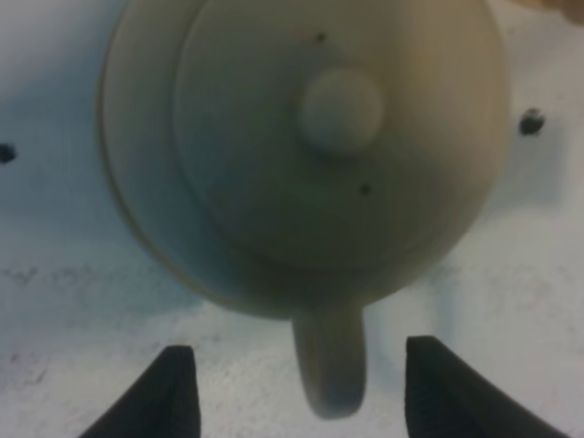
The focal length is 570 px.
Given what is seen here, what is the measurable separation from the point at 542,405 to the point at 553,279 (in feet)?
0.14

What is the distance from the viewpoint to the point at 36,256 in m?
0.16

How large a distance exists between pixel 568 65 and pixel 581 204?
0.143ft

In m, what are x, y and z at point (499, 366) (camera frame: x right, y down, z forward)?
(0.066, 0.047, 0.183)

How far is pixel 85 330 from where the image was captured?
0.531 feet

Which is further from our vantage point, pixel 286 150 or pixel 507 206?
pixel 507 206

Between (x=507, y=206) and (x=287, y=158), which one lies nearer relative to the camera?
(x=287, y=158)

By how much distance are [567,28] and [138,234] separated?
0.14 metres

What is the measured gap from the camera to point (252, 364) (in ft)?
0.56

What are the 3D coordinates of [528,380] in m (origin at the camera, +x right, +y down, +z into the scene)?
(0.076, 0.052, 0.186)

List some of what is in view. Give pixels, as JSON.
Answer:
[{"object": "brown teapot", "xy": [272, 180]}]

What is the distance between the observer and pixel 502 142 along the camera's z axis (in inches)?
6.65

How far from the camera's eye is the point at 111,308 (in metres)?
0.16

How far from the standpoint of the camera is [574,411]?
19.0 cm

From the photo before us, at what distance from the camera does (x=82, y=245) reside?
0.523ft

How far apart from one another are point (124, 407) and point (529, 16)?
0.16 meters

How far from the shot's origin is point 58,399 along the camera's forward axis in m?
0.16
